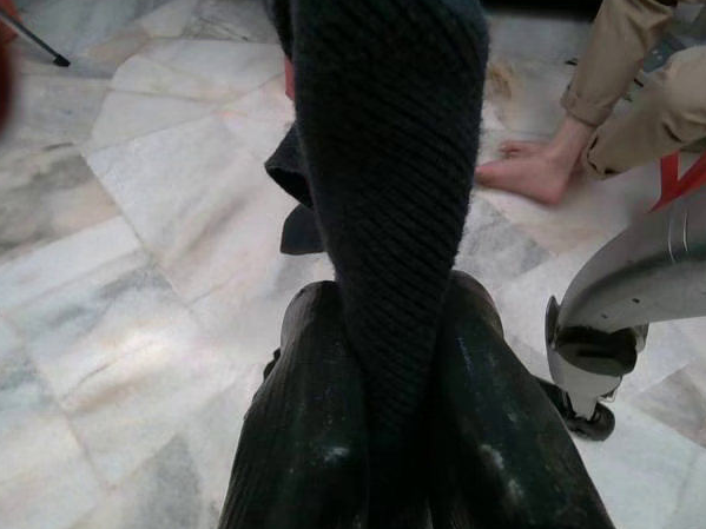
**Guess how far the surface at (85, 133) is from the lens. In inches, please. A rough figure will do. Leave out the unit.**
46

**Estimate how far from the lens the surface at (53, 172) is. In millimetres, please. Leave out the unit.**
1103

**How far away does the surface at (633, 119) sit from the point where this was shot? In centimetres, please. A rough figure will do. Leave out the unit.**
80

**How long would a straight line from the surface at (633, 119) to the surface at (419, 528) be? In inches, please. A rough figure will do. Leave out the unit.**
36

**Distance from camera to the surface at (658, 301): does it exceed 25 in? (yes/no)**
no

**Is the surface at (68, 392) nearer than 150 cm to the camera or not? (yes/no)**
yes

